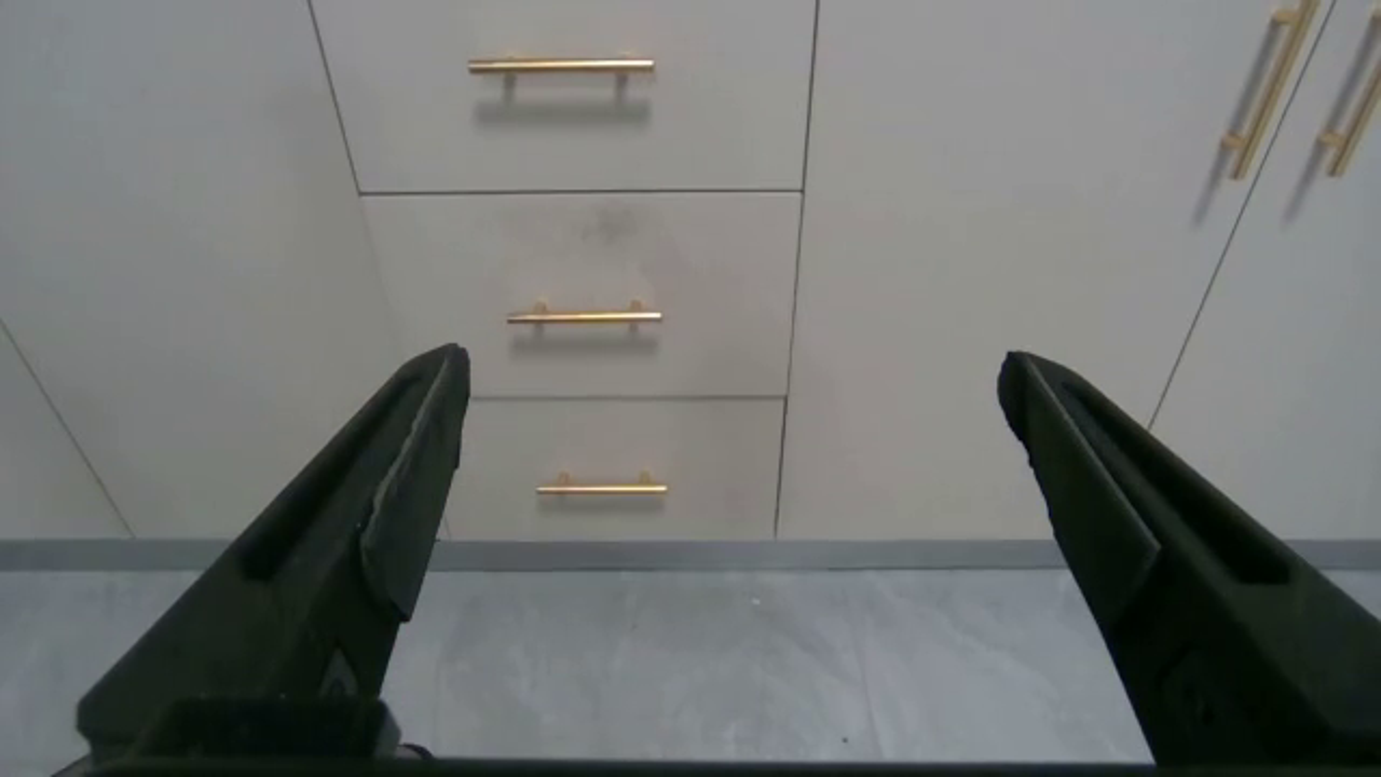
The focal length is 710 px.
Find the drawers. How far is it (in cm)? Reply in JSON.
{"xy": [583, 257], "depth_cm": 67.0}
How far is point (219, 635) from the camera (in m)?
0.07
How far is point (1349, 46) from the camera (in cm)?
55.8
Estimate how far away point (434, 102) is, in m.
0.58
